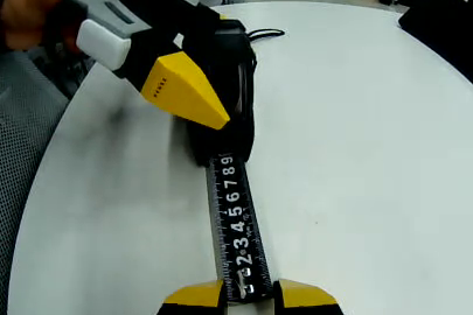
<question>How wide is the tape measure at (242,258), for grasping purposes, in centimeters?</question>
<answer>2.3cm</answer>
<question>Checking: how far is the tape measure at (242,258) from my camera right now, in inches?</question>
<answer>4.7in</answer>
